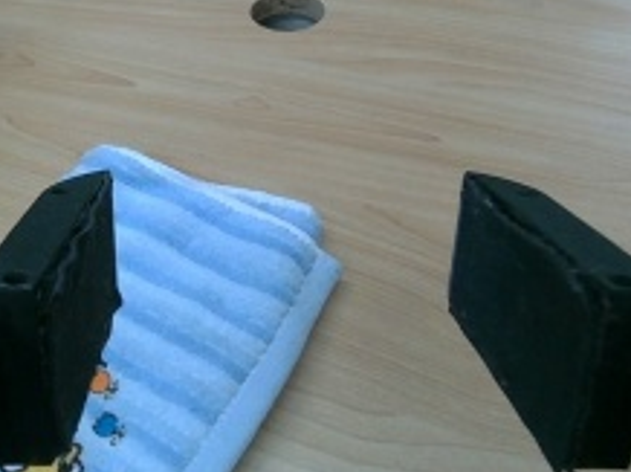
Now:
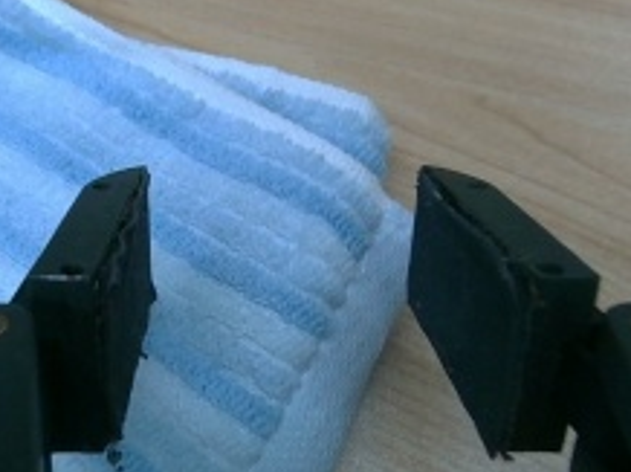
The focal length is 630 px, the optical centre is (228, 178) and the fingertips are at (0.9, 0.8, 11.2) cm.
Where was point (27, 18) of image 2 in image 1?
[142, 169]
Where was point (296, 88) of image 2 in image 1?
[275, 201]
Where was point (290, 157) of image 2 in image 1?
[273, 230]
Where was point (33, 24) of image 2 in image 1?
[145, 172]
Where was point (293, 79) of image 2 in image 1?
[273, 197]
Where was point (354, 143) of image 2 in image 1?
[303, 225]
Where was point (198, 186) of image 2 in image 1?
[230, 246]
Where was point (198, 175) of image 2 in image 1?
[229, 241]
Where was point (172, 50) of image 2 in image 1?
[213, 184]
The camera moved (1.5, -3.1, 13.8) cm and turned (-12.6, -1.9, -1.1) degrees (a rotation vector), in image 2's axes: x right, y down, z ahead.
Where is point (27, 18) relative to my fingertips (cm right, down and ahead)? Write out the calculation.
Same point in image 1: (142, 169)
Lens distortion: small
Corrected for the turn = (142, 169) rotated by (12.6, 1.9, 1.1) degrees = (163, 27)
Parallax in x = 163 − 27 = 136 px
Pixels from centre = 163 − 228 = -65 px
Depth = (focal length × move right − pixels from centre × move ahead) / parallax = (630 × 1.5 − (-65) × 13.8) / 136 = (945 − (-897)) / 136 = 1842 / 136 = 13.5 cm
Right of the camera = (x − centre x) × depth / focal length = (27 − 228) × 13.5 / 630 = -4.3 cm
Down from the camera = (y − centre y) × depth / focal length = (18 − 178) × 13.5 / 630 = -3.4 cm
From the fingertips = (right, down, depth) − fingertips = (-4.3, -3.4, 13.5) − (0.9, 0.8, 11.2) = (-5.2, -4.2, 2.3) cm
If I closed now, would that point be between the fingertips? no
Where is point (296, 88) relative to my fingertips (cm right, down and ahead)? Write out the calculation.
Same point in image 1: (275, 201)
Lens distortion: small
Corrected for the turn = (275, 201) rotated by (12.6, 1.9, 1.1) degrees = (298, 62)
Parallax in y = 62 − 88 = -26 px
Pixels from centre = 62 − 178 = -116 px
Depth = (focal length × move down − pixels from centre × move ahead) / parallax = (630 × (-3.1) − (-116) × 13.8) / (-26) = (-1953 − (-1600.8)) / (-26) = -352.2 / (-26) = 13.5 cm
Right of the camera = (x − centre x) × depth / focal length = (296 − 228) × 13.5 / 630 = 1.5 cm
Down from the camera = (y − centre y) × depth / focal length = (88 − 178) × 13.5 / 630 = -1.9 cm
From the fingertips = (right, down, depth) − fingertips = (1.5, -1.9, 13.5) − (0.9, 0.8, 11.2) = (0.6, -2.7, 2.3) cm
If I closed now, would that point be between the fingertips? no
